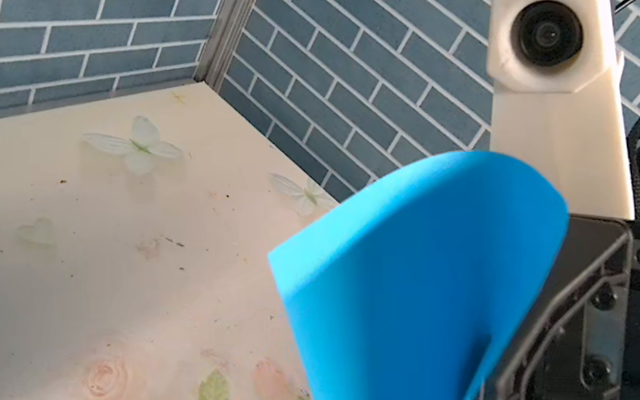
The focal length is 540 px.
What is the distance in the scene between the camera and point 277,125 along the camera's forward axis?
865mm

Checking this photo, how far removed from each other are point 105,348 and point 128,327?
0.095ft

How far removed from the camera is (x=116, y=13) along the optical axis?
677 mm

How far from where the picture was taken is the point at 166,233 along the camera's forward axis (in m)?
0.599

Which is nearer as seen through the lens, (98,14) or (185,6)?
(98,14)

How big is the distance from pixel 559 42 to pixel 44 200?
52.5cm

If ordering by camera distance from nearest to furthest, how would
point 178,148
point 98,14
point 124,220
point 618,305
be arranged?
point 618,305 < point 124,220 < point 98,14 < point 178,148

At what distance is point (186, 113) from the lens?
77.4 centimetres

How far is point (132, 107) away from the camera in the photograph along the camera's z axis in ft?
2.373

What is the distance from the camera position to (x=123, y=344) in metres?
0.489

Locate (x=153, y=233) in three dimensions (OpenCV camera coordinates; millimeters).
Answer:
(-173, 32, 591)

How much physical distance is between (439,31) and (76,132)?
46.0cm

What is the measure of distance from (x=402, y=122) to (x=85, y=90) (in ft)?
1.391

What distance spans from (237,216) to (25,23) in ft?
0.990

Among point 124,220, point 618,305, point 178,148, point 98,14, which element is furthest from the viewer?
point 178,148

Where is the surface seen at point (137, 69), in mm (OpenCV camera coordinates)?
(-254, -174, 773)

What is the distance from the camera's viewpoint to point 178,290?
555mm

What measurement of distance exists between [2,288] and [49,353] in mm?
69

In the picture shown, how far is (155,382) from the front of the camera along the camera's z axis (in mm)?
477

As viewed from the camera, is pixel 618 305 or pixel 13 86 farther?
pixel 13 86

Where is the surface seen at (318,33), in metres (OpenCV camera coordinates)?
(0.000, -0.228, 0.785)

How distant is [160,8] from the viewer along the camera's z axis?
729mm

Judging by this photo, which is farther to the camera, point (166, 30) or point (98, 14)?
point (166, 30)
